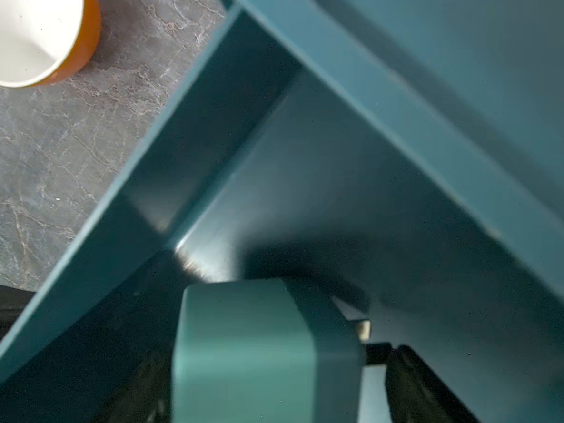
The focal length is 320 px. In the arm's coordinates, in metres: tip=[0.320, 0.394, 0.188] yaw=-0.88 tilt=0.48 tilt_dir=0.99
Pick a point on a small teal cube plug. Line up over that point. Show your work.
Small teal cube plug: pixel (252, 360)
Where the gripper would land: (282, 361)
Offset right in the image ≈ -0.003 m
Offset up in the image ≈ 0.014 m
Image right, in the arm's axes = (cos(yaw), sin(yaw)) = (cos(-0.88), sin(-0.88)) = (0.637, -0.771)
Image up, in the arm's axes = (-sin(yaw), cos(yaw)) = (0.771, 0.637)
Move = offset right × image right + offset up × image up = -0.003 × (0.637, -0.771) + 0.014 × (0.771, 0.637) = (0.009, 0.011) m
Goal = tip + move = (0.320, 0.394) + (0.009, 0.011) = (0.329, 0.405) m
Length of the move = √(0.009² + 0.011²) = 0.014 m
Lined up to begin with (within 0.02 m)? 0.014 < 0.02, so yes
